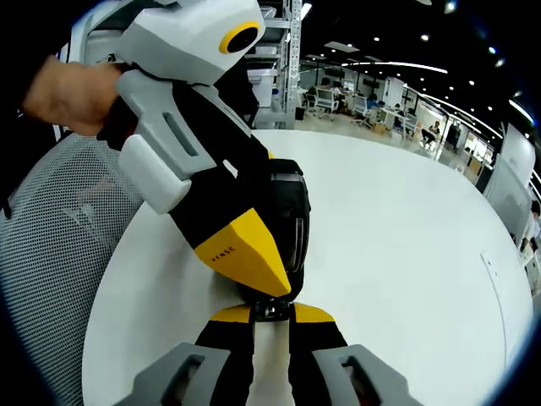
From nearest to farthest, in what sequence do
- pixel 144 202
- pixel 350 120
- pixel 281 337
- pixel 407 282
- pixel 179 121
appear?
1. pixel 179 121
2. pixel 281 337
3. pixel 407 282
4. pixel 144 202
5. pixel 350 120

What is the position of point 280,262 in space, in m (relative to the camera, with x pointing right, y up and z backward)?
(0.003, -0.023, -0.083)

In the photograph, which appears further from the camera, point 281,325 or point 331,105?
point 331,105

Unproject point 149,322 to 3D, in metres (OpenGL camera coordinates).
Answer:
(-0.103, -0.089, -0.101)

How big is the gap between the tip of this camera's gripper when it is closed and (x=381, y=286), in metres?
0.100

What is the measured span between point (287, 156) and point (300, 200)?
24.8cm

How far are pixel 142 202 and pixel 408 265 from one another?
1.217 ft

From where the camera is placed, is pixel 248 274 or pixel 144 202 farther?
pixel 144 202

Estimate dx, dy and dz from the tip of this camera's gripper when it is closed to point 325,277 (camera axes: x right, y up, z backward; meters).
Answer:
(0.041, 0.007, -0.022)

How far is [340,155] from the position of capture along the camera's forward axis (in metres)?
0.350

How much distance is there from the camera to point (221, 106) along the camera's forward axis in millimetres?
114

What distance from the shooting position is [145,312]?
107 millimetres

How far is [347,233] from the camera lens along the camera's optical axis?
0.614 ft

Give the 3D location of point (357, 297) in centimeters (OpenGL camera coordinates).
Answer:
(7.4, -7.2, -13.2)

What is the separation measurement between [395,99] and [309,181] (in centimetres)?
583.5

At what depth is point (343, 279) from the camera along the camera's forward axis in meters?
0.146

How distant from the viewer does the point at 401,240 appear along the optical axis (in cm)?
18.1

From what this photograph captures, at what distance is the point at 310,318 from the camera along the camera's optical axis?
0.083 metres

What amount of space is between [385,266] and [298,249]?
121mm

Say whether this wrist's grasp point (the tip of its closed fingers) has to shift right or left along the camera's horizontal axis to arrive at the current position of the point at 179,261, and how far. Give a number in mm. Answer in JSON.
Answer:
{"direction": "left", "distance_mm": 94}

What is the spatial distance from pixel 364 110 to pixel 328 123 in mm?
1288

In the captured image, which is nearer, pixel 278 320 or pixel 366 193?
pixel 278 320

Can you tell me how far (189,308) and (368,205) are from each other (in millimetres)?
245

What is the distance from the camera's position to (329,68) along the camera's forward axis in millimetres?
3700

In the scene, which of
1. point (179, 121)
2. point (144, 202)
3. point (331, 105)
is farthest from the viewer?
point (331, 105)

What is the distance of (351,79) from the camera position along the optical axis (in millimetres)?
3755

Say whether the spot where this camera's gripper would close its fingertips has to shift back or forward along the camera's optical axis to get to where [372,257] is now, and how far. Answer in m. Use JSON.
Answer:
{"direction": "forward", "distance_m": 0.038}
